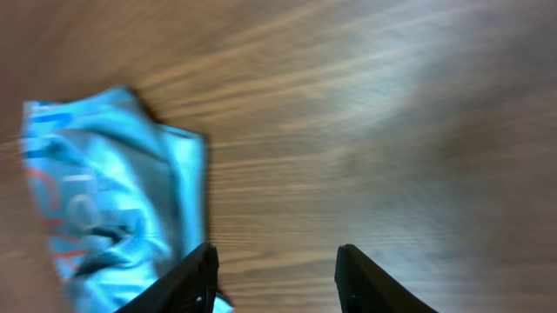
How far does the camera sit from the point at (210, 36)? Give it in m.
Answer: Somewhere near 0.204 meters.
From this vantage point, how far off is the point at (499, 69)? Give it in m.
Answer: Looks like 0.137 meters.
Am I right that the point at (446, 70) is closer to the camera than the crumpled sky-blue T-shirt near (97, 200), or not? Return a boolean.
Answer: True
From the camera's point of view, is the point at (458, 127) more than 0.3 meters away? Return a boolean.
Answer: False
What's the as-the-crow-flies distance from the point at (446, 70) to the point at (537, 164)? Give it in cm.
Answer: roughly 6.5 centimeters
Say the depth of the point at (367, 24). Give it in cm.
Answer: Approximately 15.8 centimeters.
